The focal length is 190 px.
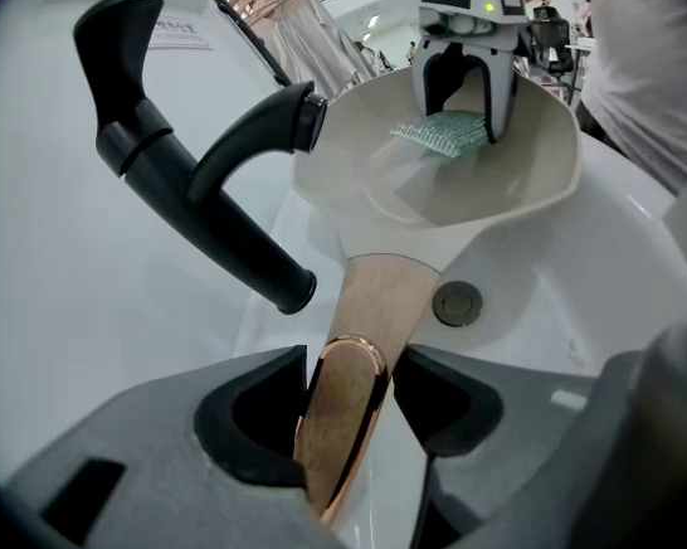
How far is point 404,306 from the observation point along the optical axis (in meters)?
0.08

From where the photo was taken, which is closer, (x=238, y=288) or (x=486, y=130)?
(x=486, y=130)

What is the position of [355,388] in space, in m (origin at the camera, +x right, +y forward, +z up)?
(0.005, 0.080, -0.052)

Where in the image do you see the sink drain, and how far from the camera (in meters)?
[457,305], 0.211 meters

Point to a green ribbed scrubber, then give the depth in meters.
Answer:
[438, 134], 0.137 meters

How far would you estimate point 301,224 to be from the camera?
0.821 feet

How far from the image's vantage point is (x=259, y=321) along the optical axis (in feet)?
0.66

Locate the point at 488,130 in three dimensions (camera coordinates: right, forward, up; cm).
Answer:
(14.4, 12.6, 13.9)

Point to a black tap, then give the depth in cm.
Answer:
[200,176], 7.4 cm

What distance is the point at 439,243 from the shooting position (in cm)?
9.4

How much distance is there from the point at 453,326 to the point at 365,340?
0.541 ft

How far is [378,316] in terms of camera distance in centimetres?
8.3

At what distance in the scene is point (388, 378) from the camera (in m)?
0.08

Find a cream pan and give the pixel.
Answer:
(513, 176)

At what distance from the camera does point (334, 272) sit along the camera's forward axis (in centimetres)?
18.2

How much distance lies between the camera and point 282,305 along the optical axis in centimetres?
16.8

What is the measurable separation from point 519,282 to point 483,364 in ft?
0.67

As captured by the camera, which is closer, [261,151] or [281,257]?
[261,151]

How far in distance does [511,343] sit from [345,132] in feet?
1.15

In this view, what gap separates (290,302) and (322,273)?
0.04m

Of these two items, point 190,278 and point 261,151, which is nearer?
point 261,151
